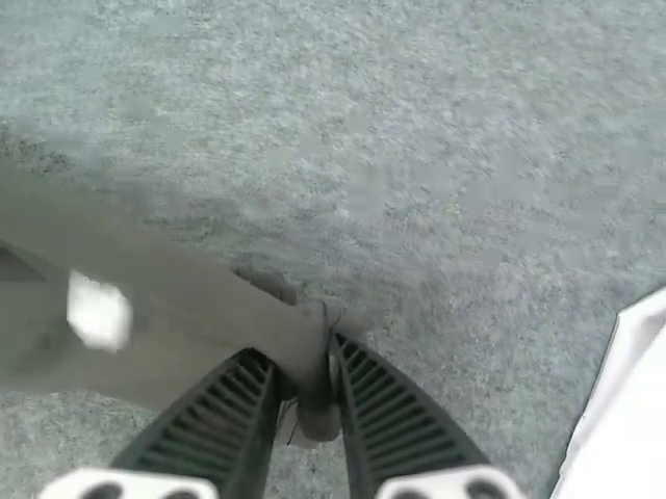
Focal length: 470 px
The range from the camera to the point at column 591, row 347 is 27.2 centimeters.
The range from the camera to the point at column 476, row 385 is 25.3 centimeters.
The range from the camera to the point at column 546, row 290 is 27.8 centimeters.
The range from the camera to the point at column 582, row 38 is 34.7 centimeters.
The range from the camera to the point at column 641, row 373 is 26.2 centimeters.
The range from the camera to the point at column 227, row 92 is 27.7 centimeters.
